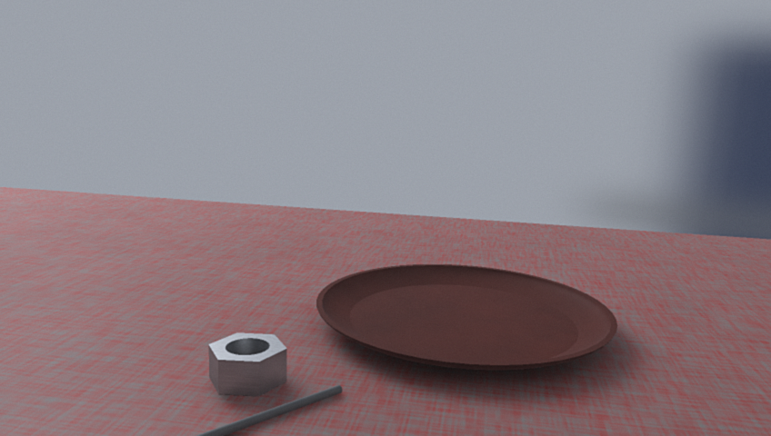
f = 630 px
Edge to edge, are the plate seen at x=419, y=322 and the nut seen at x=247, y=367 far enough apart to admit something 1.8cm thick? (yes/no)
yes
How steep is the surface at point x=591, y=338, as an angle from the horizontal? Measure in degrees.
24
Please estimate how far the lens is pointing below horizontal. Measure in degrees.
11
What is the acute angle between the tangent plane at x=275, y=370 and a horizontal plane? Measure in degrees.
90
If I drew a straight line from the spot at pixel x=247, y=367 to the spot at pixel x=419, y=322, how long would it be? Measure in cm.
12.4
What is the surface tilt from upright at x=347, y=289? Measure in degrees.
61
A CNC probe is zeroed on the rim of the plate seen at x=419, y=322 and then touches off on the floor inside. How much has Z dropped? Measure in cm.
1.0
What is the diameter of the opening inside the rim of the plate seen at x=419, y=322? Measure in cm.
17.0
